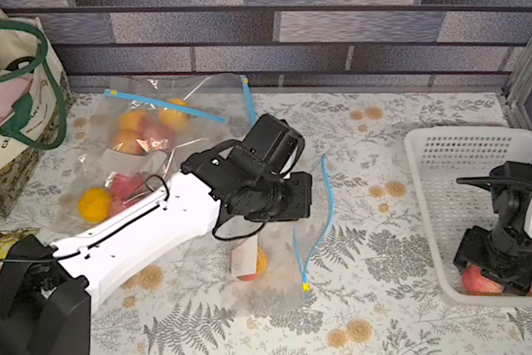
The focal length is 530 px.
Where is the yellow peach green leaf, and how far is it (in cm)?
(172, 116), 110.1 cm
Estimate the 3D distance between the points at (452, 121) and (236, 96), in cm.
48.5
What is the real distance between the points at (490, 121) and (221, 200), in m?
0.844
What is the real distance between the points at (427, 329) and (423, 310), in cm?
3.3
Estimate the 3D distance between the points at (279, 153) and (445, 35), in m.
0.691
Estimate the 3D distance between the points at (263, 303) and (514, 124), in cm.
74.1
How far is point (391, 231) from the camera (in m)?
1.007
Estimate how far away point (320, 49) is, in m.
1.200
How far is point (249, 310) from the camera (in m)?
0.905
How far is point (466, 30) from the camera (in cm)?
115.9
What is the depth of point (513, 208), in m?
0.701
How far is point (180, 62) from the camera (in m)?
1.219
